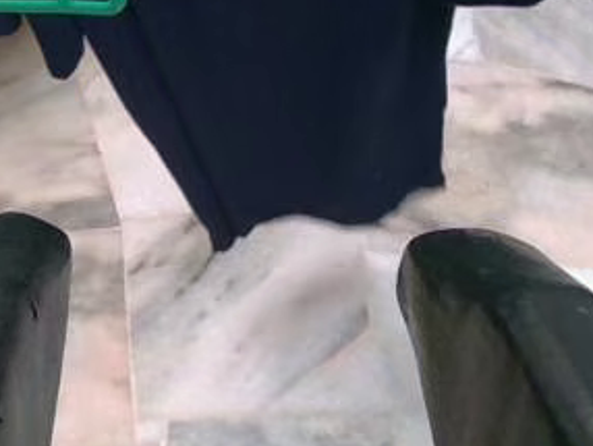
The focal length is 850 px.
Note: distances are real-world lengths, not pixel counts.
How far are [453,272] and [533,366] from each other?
0.070 feet

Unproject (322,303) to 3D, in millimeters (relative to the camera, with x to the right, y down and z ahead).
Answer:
(29, 100, 1055)

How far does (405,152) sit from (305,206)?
0.482 feet

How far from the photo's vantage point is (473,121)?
1.176 m

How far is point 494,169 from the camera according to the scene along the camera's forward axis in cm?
112.5

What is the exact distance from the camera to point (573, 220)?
3.481 feet

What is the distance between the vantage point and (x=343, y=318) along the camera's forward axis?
1039 millimetres

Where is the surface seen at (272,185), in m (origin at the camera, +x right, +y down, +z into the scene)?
(-0.027, -0.039, 0.874)

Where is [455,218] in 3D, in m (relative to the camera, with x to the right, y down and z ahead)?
(0.195, -0.006, 1.091)

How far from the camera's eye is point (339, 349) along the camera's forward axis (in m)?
1.016

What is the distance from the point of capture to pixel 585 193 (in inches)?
42.49

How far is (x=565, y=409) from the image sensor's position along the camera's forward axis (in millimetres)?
70

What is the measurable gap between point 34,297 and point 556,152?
1.107m

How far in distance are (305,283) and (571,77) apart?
467mm

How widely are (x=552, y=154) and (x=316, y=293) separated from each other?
1.161 feet

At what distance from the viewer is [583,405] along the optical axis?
0.227ft

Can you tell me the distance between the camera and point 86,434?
1.009 metres
